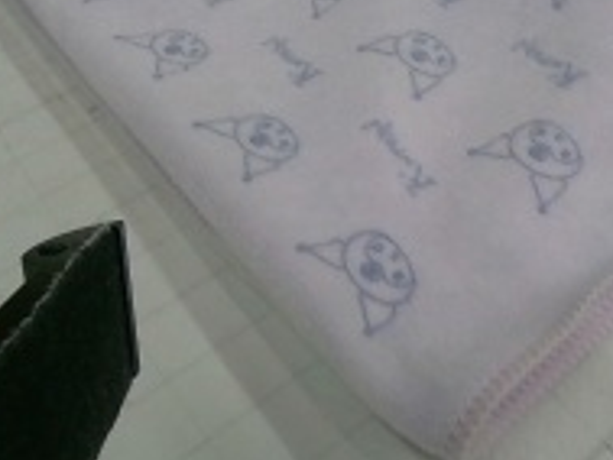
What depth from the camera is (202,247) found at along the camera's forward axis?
200mm

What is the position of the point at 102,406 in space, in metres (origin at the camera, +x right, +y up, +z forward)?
(-0.026, -0.023, 0.091)

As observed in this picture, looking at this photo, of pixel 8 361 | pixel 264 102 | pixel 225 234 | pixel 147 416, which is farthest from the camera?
pixel 264 102

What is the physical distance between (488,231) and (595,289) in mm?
32

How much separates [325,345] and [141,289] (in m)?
0.06

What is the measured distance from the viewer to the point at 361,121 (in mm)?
220

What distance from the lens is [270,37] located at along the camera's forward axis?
247 mm

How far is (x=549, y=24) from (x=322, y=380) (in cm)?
14.7

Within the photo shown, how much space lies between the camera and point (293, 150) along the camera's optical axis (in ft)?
0.70

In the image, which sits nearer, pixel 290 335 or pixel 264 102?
pixel 290 335

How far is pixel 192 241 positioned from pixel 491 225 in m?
0.08

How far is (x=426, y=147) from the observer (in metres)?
0.21

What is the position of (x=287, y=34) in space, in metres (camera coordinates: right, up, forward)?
(-0.007, 0.069, 0.248)

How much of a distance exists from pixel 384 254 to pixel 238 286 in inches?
1.58

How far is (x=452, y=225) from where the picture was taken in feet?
0.64

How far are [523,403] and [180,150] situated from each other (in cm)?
12.2

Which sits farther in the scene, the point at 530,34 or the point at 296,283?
the point at 530,34

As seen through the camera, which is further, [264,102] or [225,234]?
[264,102]

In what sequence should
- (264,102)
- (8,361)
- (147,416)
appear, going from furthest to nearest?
(264,102)
(147,416)
(8,361)

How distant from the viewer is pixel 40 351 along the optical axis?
0.08 metres

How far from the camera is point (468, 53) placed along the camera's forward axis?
0.24 meters

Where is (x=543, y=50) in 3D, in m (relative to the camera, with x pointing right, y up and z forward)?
(0.079, 0.060, 0.232)

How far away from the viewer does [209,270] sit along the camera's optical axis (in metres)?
0.20
